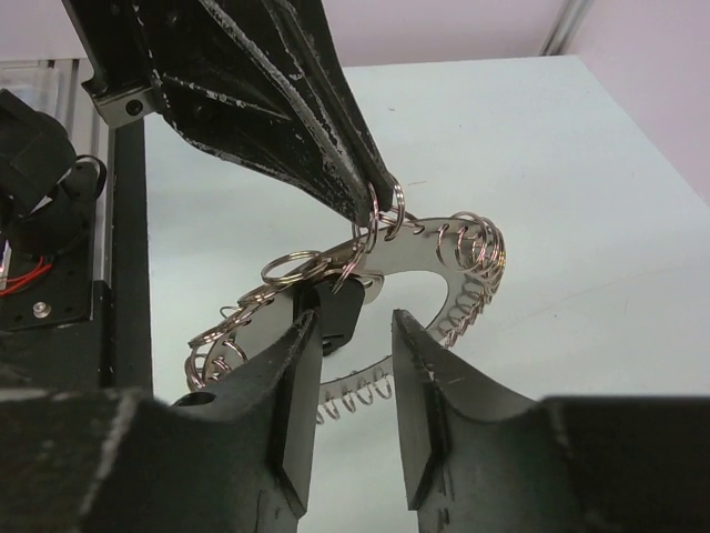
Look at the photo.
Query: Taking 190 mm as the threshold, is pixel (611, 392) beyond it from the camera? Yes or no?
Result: yes
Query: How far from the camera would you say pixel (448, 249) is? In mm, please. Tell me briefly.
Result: Pixel (448, 249) sits about 168 mm away.
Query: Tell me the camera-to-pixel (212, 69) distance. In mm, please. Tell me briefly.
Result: It's roughly 139 mm from the lens.
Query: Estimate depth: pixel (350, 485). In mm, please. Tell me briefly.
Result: Somewhere near 350 mm.
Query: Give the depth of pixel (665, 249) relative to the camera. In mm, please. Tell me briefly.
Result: It's roughly 528 mm from the lens.
